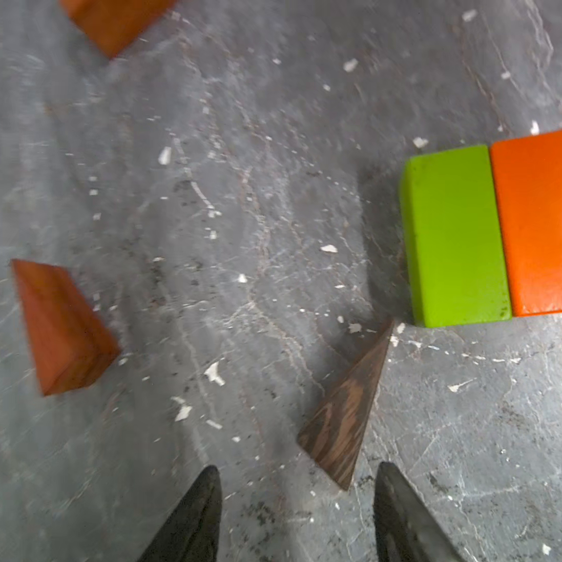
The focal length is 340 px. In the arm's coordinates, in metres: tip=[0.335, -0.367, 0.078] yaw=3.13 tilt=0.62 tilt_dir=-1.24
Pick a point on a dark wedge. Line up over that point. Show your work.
Dark wedge: pixel (344, 410)
Where the gripper would land: (317, 449)
Gap right in the picture ≈ 0.011 m
Gap up in the picture ≈ 0.014 m
Picture right, in the arm's axes = (cos(yaw), sin(yaw)) = (cos(3.13), sin(3.13)) = (-1.000, 0.012)
Picture up, in the arm's axes = (-sin(yaw), cos(yaw)) = (-0.012, -1.000)
Move = gap right · picture right + gap up · picture up = 0.011 · (-1.000, 0.012) + 0.014 · (-0.012, -1.000) = (-0.011, -0.014) m
Target = tip + move = (0.335, -0.367) + (-0.011, -0.014) = (0.324, -0.381) m
Length of the move = √((-0.011)² + (-0.014)²) = 0.018 m
Lined up to begin with (within 0.02 m)? 0.018 < 0.02, so yes
